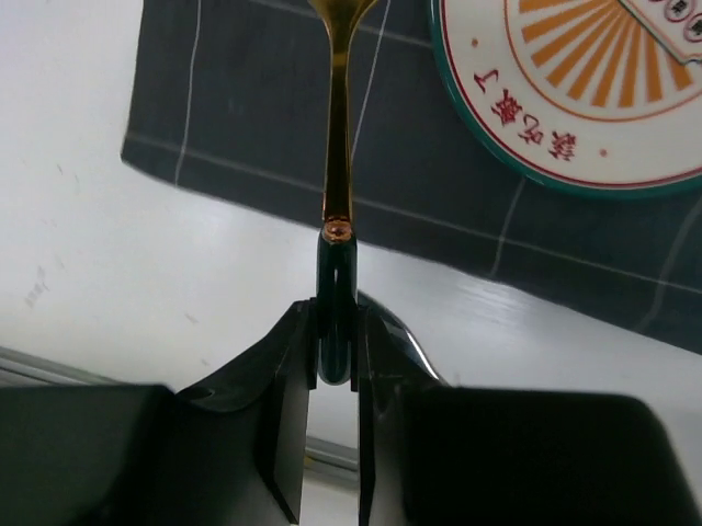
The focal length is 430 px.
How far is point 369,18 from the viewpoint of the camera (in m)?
0.22

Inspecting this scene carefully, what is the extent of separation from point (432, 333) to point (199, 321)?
170 mm

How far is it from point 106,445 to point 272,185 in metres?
0.23

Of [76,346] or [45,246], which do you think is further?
[76,346]

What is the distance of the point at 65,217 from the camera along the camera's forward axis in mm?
296

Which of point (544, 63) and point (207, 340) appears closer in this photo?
point (544, 63)

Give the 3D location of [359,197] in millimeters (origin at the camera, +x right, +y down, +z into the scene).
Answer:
(5, -41, 253)

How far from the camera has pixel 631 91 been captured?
21.5 cm

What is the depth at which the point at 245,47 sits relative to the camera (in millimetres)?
231

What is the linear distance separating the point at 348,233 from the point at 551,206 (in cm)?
17.3

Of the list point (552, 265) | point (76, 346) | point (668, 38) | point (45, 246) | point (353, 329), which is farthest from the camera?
point (76, 346)

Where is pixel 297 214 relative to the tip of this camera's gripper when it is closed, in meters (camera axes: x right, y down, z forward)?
(-0.026, -0.048, 0.109)

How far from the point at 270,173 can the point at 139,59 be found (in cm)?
9.6

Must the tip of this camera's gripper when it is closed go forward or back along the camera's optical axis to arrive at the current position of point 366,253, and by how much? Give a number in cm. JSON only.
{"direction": "forward", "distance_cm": 12.9}

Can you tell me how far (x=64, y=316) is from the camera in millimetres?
334

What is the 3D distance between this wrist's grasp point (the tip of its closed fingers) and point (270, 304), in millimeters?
163

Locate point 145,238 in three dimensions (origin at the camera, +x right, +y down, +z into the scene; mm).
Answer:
(-141, -20, 294)

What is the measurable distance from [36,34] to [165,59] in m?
0.08

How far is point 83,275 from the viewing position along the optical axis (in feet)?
1.03

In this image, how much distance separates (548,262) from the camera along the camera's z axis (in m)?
0.25

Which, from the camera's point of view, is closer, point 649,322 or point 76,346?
point 649,322

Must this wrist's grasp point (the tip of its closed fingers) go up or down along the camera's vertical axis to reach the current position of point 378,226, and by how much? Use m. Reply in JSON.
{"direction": "up", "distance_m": 0.041}

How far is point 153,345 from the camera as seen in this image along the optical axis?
13.19 inches

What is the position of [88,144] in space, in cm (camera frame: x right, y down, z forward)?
(-16.6, -7.8, 27.0)

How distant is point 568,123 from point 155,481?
9.75 inches

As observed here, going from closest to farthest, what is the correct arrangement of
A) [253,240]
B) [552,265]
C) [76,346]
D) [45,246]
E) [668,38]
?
[668,38]
[552,265]
[253,240]
[45,246]
[76,346]

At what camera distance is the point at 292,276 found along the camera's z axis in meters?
0.29
